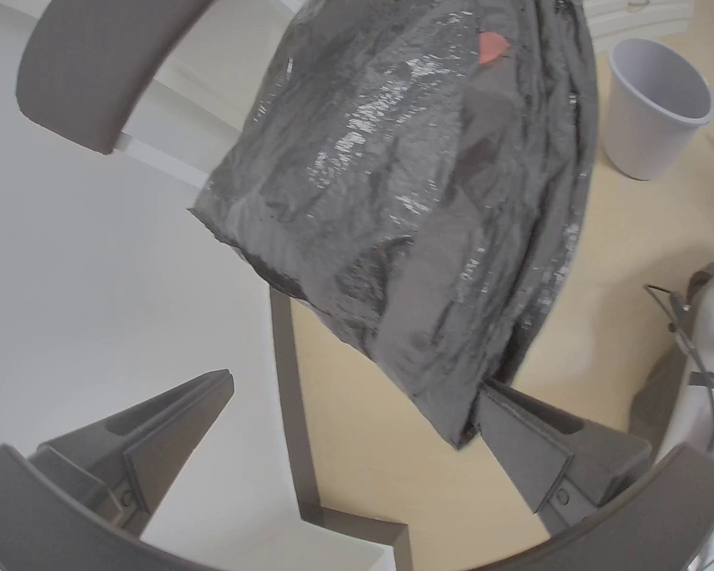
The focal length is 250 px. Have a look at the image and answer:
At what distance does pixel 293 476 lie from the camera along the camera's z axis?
61.1 centimetres

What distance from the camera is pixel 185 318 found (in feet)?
1.672

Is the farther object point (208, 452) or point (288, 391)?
point (288, 391)

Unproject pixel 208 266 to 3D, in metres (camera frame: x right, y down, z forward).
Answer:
(-0.396, -0.043, 0.596)

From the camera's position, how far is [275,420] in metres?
0.635

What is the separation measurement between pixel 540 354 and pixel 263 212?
1.818ft

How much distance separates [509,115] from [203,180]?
0.383m

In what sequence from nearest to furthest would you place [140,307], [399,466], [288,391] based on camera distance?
1. [140,307]
2. [399,466]
3. [288,391]

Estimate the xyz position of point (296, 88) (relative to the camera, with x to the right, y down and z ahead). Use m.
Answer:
(-0.077, -0.251, 0.251)

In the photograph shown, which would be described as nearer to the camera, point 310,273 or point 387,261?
point 387,261

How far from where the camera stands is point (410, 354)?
0.108 m

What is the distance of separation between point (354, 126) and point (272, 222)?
8.4 centimetres

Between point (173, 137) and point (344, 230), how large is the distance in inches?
23.75

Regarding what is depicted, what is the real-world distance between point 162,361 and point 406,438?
0.584 meters

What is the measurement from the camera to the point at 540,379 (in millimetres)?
426

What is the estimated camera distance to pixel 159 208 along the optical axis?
48.7 centimetres

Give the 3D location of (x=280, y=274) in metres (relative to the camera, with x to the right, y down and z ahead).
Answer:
(-0.049, -0.007, 0.156)

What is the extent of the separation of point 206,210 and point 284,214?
208 millimetres

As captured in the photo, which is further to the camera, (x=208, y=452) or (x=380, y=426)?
(x=380, y=426)

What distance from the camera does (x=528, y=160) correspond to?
0.088 meters

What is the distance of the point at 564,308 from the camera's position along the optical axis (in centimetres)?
41.9

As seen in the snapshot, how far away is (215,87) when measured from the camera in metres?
0.388

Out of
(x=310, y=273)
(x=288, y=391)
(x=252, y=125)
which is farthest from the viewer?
(x=288, y=391)
